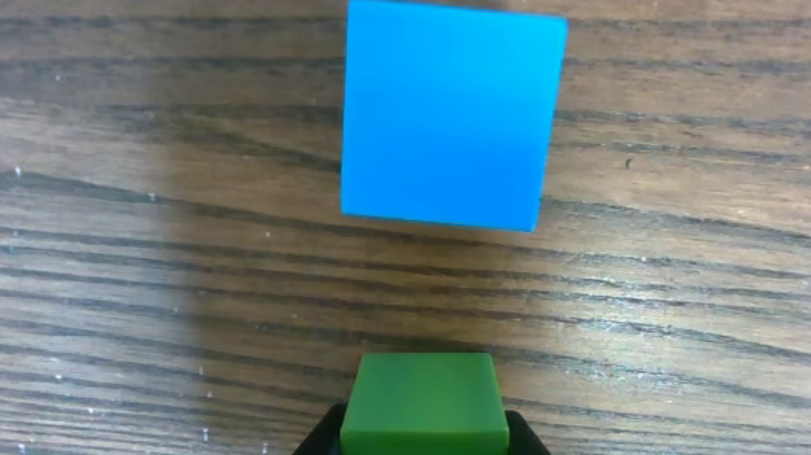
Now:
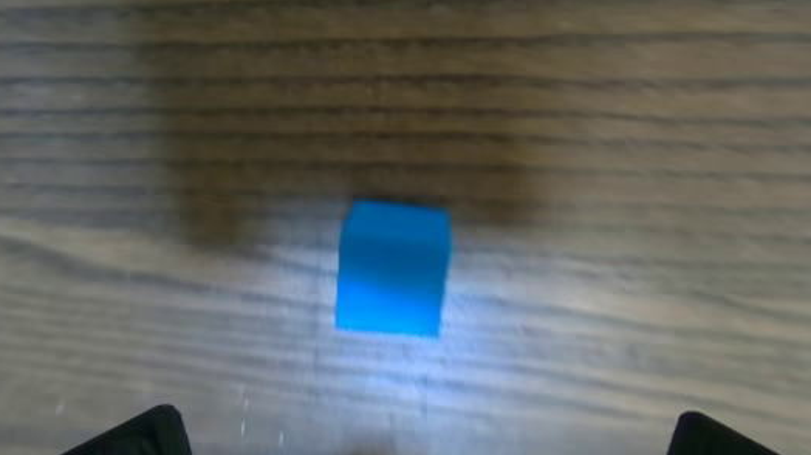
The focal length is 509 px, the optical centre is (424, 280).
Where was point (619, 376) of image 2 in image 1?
[808, 335]
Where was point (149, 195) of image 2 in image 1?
[47, 36]
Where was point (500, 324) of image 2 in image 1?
[615, 247]
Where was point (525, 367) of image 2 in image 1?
[654, 321]
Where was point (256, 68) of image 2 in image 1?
out of view
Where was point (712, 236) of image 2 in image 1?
out of view
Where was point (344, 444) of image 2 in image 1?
hidden
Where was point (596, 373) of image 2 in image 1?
[769, 331]
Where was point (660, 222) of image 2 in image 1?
out of view
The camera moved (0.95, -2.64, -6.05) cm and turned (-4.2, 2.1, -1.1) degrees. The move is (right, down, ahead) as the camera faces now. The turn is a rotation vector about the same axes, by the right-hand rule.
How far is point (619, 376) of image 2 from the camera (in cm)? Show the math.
Match in image 1: (808, 335)
Lens distortion: small
With the camera's turn undone = (808, 335) rotated by (4.2, -2.1, 1.1) degrees = (777, 303)
Parallax in x = 777 - 619 = 158 px
Pixels from centre = 777 - 424 = 353 px
Depth = (focal length · move right - pixels from centre · move ahead) / parallax = (509 · 0.95 - 353 · (-6.05)) / 158 = (483.55 - (-2135.65)) / 158 = 2619.2 / 158 = 16.6 cm
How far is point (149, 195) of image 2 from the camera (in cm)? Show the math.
Match in image 1: (47, 36)
Lens distortion: small
With the camera's turn undone = (47, 36) rotated by (4.2, -2.1, 1.1) degrees = (7, -28)
Parallax in y = -28 - 195 = -223 px
Pixels from centre = -28 - 280 = -308 px
Depth = (focal length · move down - pixels from centre · move ahead) / parallax = (509 · (-2.64) - (-308) · (-6.05)) / (-223) = (-1343.76 - 1863.4) / (-223) = -3207.16 / (-223) = 14.4 cm
